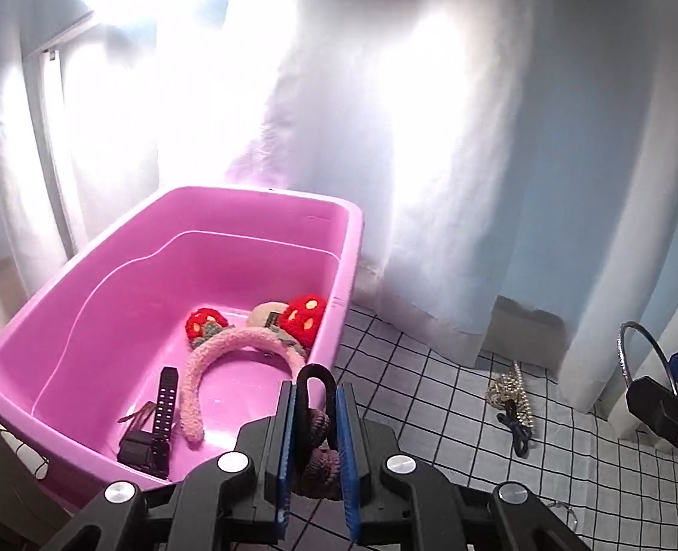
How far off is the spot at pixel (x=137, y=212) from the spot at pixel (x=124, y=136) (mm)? approximately 222 mm
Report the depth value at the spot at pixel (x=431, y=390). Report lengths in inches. approximately 17.4 in
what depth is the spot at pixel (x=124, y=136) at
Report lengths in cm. approximately 47.6 cm
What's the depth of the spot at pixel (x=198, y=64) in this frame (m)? approximately 0.408 m
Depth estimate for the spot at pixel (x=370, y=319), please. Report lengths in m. approximately 0.542 m
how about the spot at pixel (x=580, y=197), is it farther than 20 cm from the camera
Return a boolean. true
